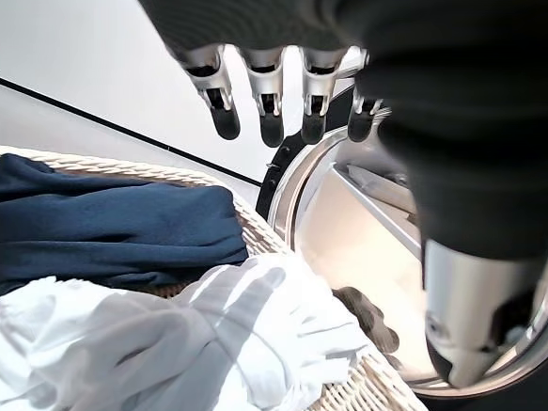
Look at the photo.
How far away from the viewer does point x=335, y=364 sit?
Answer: around 22.6 centimetres
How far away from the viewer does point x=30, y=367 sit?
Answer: around 13.6 centimetres
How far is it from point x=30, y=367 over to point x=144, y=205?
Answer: around 14.7 centimetres
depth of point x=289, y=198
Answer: around 45.9 centimetres
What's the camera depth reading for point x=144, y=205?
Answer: around 26.2 centimetres
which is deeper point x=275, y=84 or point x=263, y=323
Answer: point x=263, y=323
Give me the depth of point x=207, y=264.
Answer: around 27.0 centimetres
